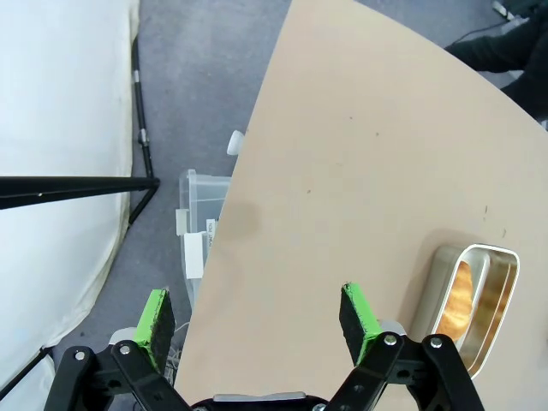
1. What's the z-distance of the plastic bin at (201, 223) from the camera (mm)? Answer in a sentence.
Looking through the camera, the plastic bin at (201, 223) is about 730 millimeters away.
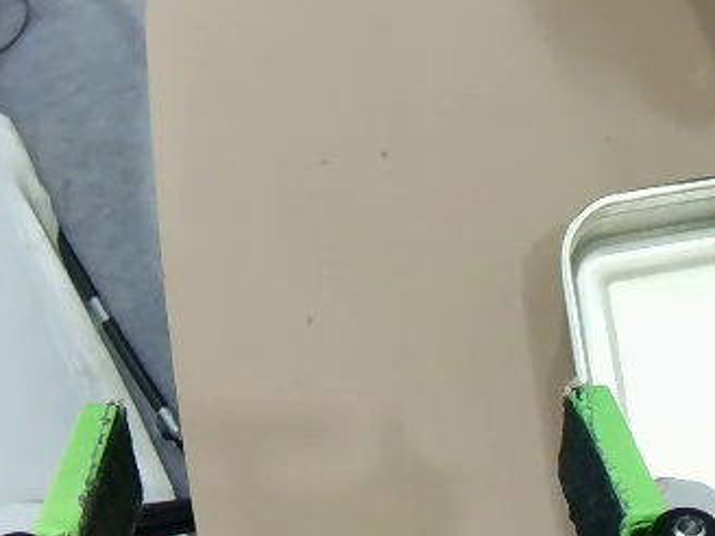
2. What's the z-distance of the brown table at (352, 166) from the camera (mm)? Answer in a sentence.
Looking through the camera, the brown table at (352, 166) is about 412 millimeters away.
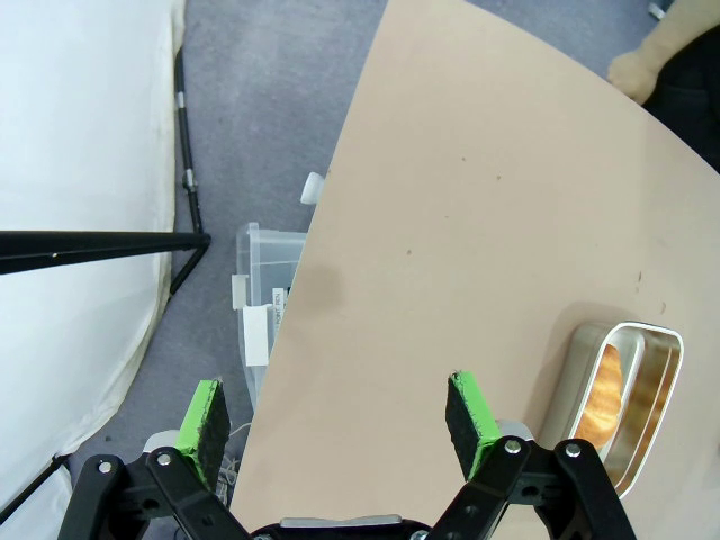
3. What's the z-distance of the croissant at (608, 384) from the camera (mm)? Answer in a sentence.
Looking through the camera, the croissant at (608, 384) is about 307 millimeters away.
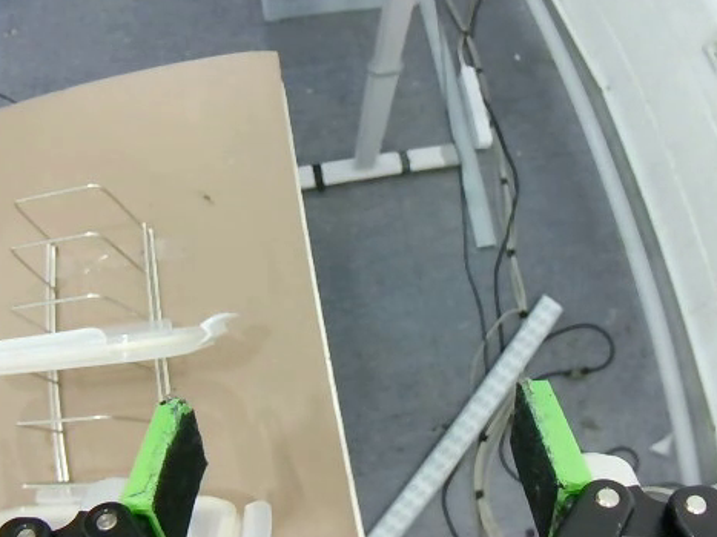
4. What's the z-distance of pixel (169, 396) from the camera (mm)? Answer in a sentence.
Looking through the camera, pixel (169, 396) is about 386 millimeters away.
